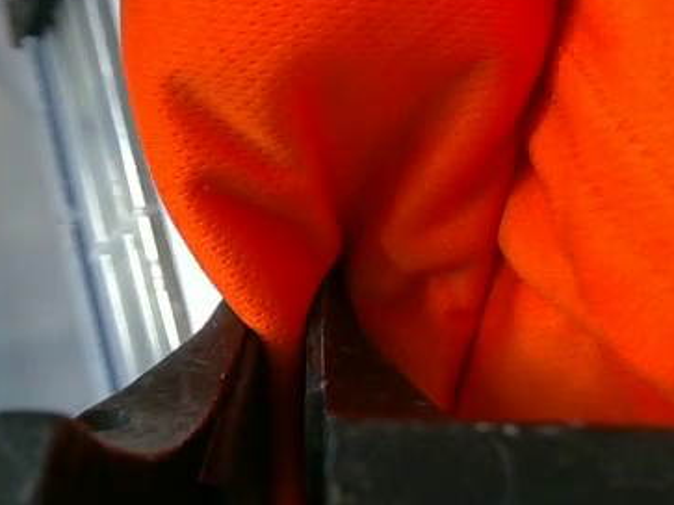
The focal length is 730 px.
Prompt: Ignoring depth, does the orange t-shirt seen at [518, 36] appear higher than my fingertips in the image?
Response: Yes.

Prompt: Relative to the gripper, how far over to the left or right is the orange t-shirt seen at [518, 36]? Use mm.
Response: 32 mm to the right, approximately.

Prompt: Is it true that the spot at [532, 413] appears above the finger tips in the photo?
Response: No.

